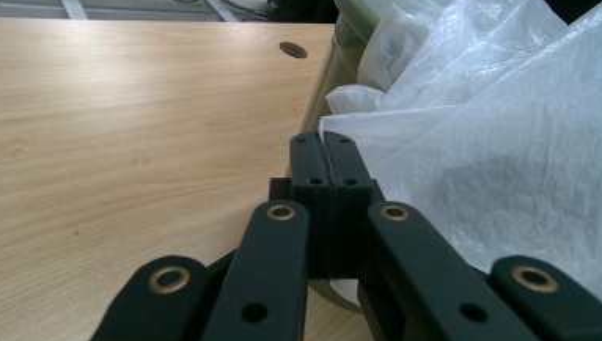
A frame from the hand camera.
**Question:** How big is the depth gap between the spot at x=162, y=249 and the spot at x=275, y=269? Reply in plain English.
**Answer:** The spot at x=162, y=249 is farther from the camera than the spot at x=275, y=269 by 7 in.

**Question:** Tell me how far it is between the spot at x=275, y=269 and the spot at x=360, y=30. Reply in plain English.
**Answer:** The distance of the spot at x=275, y=269 from the spot at x=360, y=30 is about 5 in.

**Question:** Is distance camera to the spot at x=315, y=0 smaller than 30 in?
**Answer:** No

**Question:** Is the distance from the camera to the spot at x=186, y=113 smaller than the distance from the camera to the spot at x=148, y=272?
**Answer:** No

**Question:** What's the range from the camera to the spot at x=360, y=30? Reply in plain English.
**Answer:** The spot at x=360, y=30 is at a depth of 6 in.

**Question:** Quick one: depth of the spot at x=13, y=335? Reply in plain English.
**Answer:** The spot at x=13, y=335 is at a depth of 7 in.

